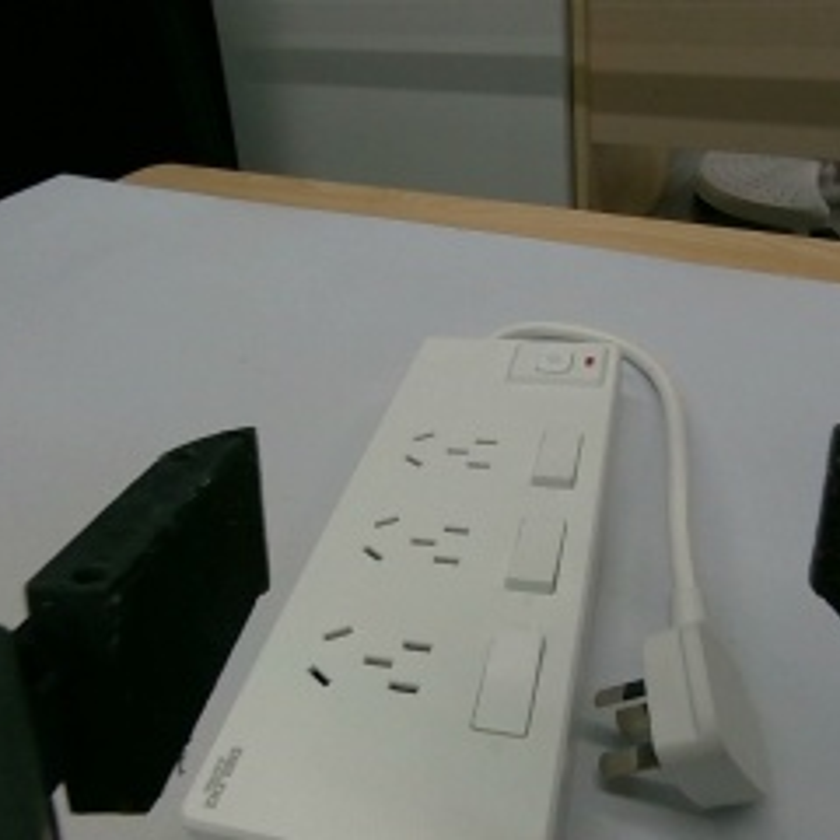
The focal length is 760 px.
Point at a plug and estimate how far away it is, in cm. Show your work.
Pixel: (684, 708)
Opposite edges: (665, 631), (685, 791)
Apparent size = sqrt((685 - 665)^2 + (791 - 631)^2) = 161 px
Physical size ≈ 3.6 cm
Distance from the camera = focal length * physical size / apparent size = 760 * 3.6 / 161 = 17.0 cm
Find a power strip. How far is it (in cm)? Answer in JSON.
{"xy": [397, 726], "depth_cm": 18.5}
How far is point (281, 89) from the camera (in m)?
1.60
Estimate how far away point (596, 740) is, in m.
0.20
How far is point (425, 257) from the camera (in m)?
0.45
